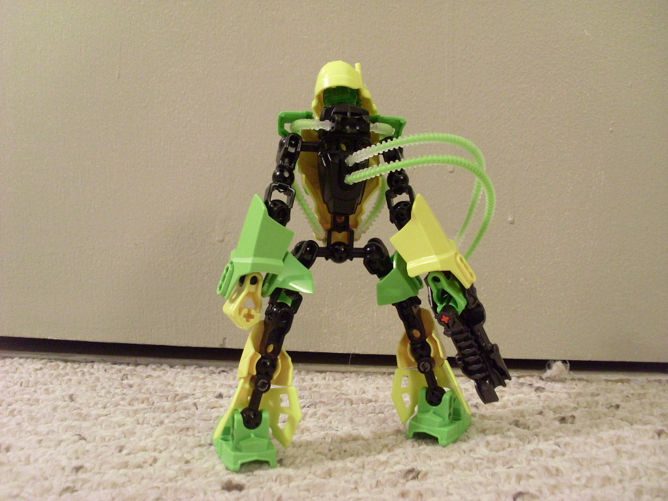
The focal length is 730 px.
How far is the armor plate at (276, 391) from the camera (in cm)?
35.8
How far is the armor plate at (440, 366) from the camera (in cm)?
39.2
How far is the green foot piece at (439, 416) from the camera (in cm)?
38.7
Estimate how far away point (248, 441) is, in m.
0.342
